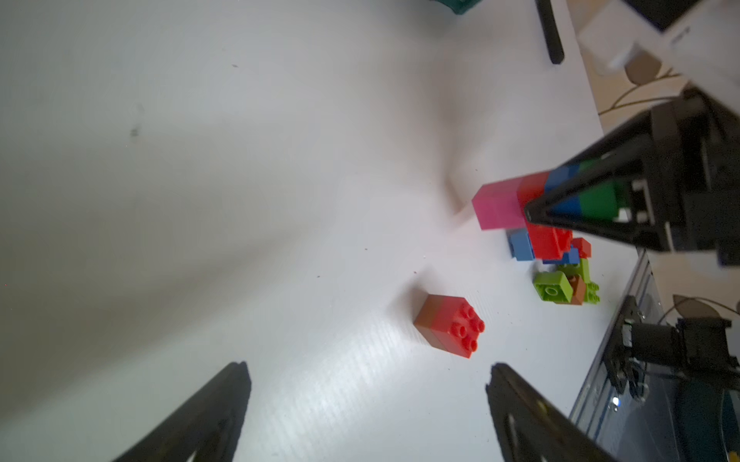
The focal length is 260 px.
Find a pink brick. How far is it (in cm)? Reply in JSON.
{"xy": [497, 207], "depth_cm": 23.6}
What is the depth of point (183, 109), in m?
0.151
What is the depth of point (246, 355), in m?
0.153
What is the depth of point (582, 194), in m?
0.186
